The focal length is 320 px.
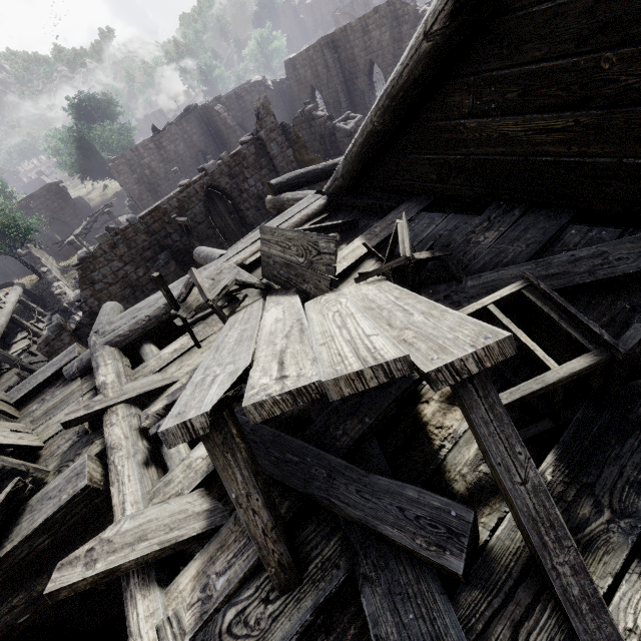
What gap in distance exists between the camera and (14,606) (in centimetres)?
278

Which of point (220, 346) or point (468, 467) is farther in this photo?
point (220, 346)

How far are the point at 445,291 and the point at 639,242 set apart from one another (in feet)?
4.34

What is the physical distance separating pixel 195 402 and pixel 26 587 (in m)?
3.14

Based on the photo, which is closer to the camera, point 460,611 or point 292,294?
point 460,611

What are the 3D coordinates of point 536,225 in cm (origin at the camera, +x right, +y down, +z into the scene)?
(197, -86, 293)

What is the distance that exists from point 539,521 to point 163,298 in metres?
5.08

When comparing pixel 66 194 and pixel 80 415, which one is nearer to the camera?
pixel 80 415

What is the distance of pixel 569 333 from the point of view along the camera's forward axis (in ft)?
5.05

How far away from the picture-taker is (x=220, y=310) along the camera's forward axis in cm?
332

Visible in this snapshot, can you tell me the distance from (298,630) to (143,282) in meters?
16.6

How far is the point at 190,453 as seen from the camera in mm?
2699

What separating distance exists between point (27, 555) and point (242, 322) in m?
2.66

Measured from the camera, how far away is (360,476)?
1733 mm

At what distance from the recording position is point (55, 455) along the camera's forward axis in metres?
3.41

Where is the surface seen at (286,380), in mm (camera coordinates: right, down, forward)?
(-148, 263, 1414)

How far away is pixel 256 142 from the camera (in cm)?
1680

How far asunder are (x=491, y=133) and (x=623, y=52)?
104 cm

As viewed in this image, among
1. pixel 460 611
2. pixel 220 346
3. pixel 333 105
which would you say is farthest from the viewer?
pixel 333 105

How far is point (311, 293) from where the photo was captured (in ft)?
11.0

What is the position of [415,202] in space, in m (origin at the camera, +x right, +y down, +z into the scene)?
(1.24, -1.55, 4.21)

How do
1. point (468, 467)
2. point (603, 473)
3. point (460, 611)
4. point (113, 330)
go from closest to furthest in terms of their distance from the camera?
point (460, 611) → point (603, 473) → point (468, 467) → point (113, 330)

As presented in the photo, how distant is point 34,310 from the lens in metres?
21.6
